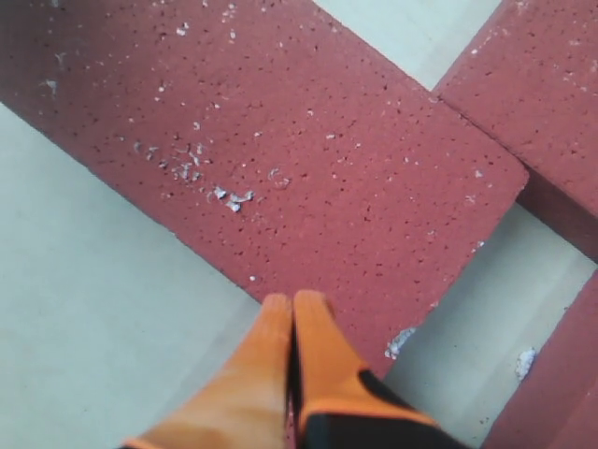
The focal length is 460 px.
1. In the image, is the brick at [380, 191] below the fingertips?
no
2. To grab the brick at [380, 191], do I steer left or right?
right
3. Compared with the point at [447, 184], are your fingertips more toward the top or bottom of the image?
bottom
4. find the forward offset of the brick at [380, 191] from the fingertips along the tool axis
9.0 cm
